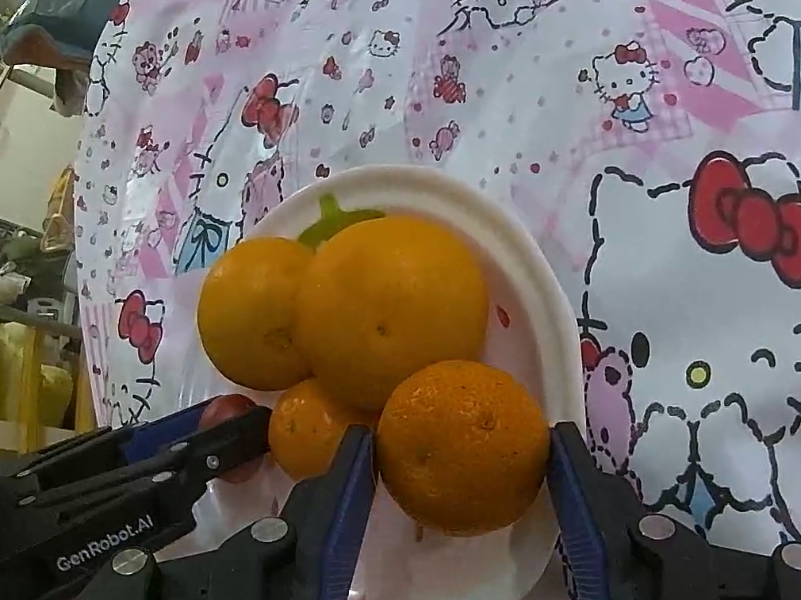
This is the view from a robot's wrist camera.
Q1. Where is the small orange at pixel <463, 435> relative to the cloth at pixel <780, 70> in the image, left or right?
1: right
2: left
A1. 2

Q2. In comparison with the white plate at pixel <428, 596>, is the cloth at pixel <780, 70> positioned left or right in the photo?
1: right
2: left
A2. 1

Q3. Is the small orange at pixel <463, 435> too wide for gripper fingers that max out at 0.09 meters?
1: No
2: Yes
A3. 1

Q4. Is the white plate at pixel <428, 596> located up or down from the cloth at pixel <780, 70>, as seen in the picture?
1: down
2: up
A4. 1

Q5. When the cloth at pixel <780, 70> is moved to the small orange at pixel <463, 435>, is the motion up or down in the image?
1: down
2: up
A5. 1

